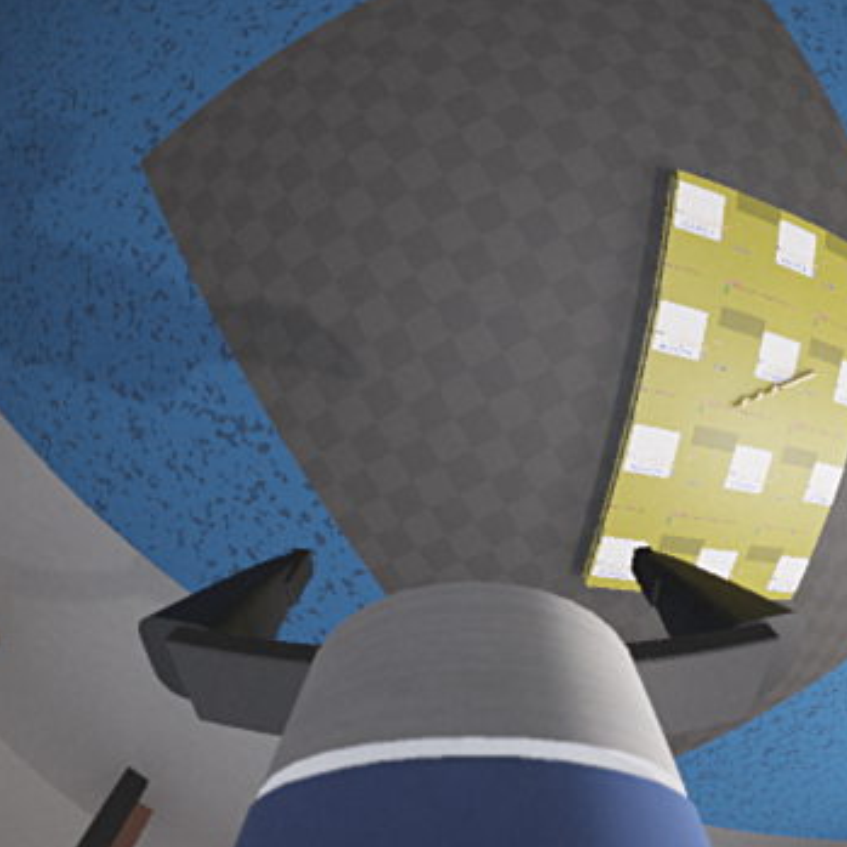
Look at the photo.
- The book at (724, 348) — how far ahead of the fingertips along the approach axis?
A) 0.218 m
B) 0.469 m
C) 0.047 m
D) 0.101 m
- D)
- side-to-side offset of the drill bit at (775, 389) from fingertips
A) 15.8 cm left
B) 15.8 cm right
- B)
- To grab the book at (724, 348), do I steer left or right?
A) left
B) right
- B)
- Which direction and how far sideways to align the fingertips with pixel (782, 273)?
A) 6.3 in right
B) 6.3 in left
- A)
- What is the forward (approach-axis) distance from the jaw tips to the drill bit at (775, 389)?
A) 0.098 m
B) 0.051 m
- A)
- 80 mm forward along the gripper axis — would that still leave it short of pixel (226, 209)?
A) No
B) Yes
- B)
